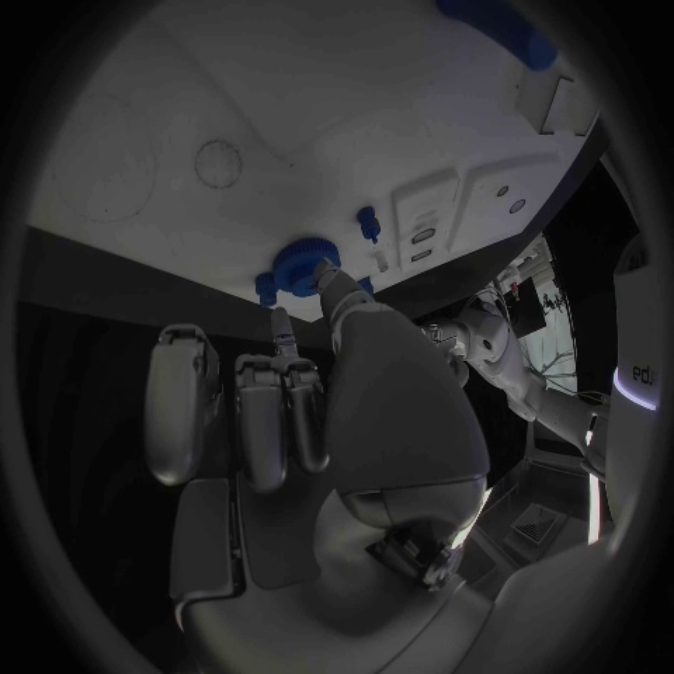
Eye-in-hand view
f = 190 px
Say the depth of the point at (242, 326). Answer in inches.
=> Approx. 9.9 inches.
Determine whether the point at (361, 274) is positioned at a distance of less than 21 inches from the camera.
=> Yep.
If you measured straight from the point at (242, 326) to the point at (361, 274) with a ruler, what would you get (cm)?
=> Approx. 17.1 centimetres.
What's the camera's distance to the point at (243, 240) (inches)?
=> Approx. 4.6 inches.
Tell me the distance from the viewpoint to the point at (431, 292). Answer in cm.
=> Approx. 37.9 centimetres.
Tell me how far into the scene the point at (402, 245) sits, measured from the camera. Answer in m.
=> Approx. 0.165 metres.
